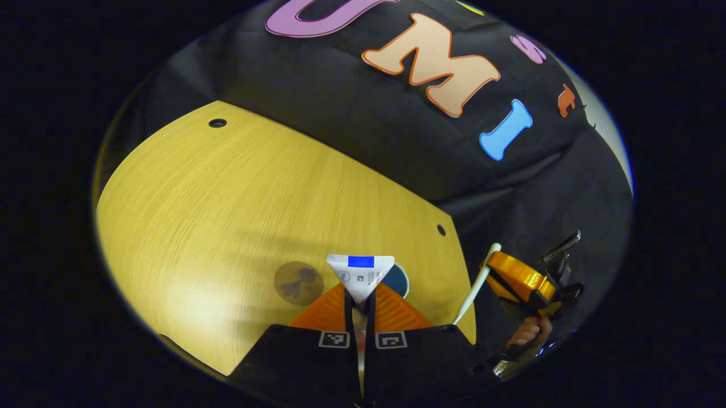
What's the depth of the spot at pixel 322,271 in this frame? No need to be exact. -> Maybe 31 cm.
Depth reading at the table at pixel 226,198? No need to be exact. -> Close to 27 cm.
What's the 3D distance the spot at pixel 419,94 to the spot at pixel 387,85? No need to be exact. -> That's roughly 9 cm.
